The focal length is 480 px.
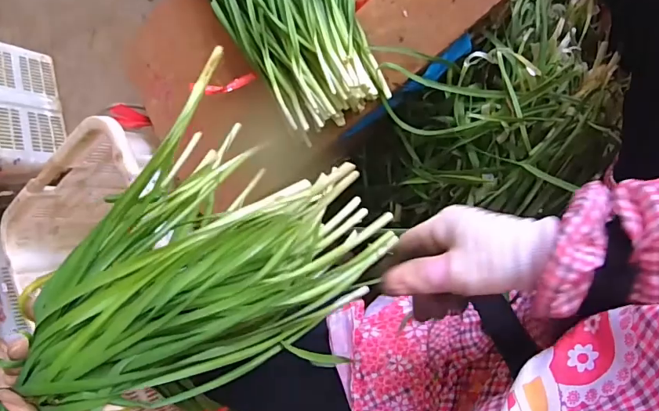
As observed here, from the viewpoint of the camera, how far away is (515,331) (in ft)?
1.347

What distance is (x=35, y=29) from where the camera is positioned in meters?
1.391

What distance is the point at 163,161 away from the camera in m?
0.330

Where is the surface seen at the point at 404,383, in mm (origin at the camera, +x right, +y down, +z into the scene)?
(77, 181, 461)

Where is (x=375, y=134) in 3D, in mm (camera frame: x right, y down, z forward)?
(68, -104, 709)

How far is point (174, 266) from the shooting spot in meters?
0.310

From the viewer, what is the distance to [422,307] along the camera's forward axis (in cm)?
38.7

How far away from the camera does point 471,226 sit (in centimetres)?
33.4

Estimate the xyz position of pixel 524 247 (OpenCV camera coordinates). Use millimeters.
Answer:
(132, 33, 311)

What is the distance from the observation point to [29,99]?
1182 mm

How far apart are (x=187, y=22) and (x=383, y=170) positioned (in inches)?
14.98

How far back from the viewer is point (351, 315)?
1.661 ft

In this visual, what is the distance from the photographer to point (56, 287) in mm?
308
